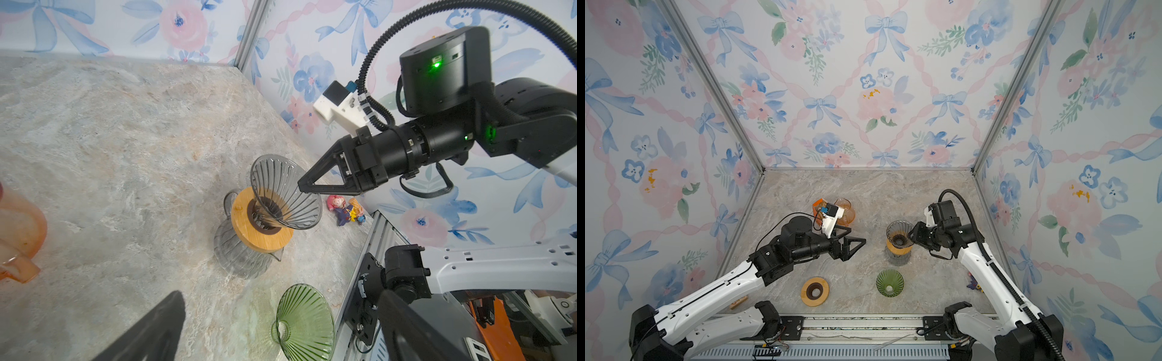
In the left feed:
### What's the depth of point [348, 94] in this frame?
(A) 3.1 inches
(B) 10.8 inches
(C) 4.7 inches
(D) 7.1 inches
B

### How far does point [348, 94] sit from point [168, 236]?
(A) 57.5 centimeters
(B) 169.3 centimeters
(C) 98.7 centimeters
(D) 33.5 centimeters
D

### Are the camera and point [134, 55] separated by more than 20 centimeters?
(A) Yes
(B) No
A

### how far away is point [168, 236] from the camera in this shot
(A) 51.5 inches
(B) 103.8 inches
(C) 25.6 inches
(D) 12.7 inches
D

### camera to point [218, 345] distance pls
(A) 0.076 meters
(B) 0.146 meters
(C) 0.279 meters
C

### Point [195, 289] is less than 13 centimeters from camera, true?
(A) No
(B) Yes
A

